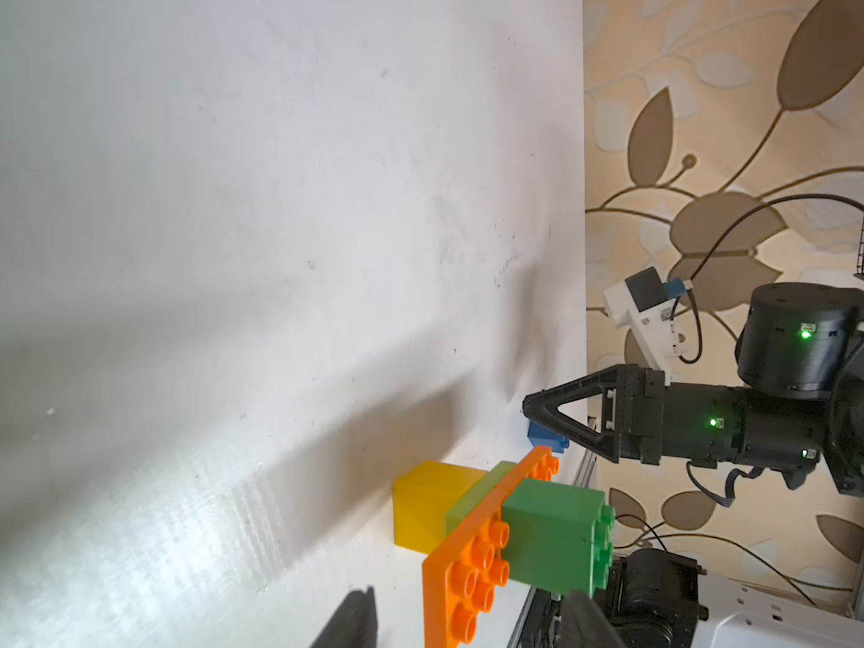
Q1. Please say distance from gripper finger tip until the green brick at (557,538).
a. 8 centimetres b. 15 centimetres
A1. a.

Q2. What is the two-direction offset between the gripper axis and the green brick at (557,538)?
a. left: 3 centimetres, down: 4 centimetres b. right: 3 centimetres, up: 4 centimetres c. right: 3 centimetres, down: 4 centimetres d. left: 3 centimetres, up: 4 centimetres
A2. c.

